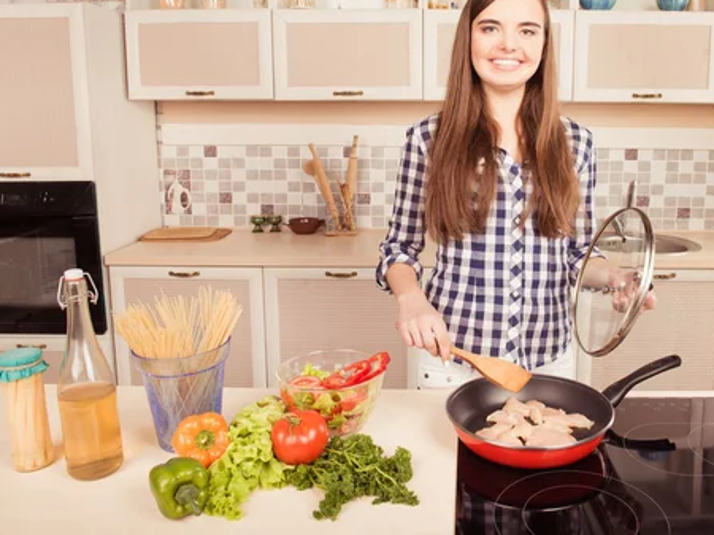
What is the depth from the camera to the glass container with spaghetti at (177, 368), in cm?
112.5
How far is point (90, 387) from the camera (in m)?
1.05
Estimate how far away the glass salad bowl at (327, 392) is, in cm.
116.6
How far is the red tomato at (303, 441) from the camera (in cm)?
104.2
